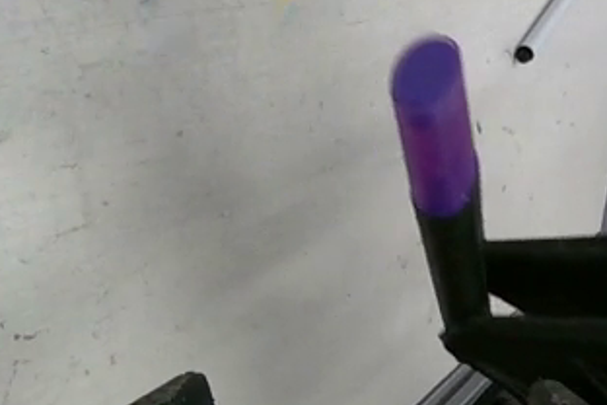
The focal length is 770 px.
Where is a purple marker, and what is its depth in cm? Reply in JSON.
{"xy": [428, 78], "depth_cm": 15.9}
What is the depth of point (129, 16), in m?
0.203
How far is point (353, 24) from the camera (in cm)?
28.8
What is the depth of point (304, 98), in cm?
27.7
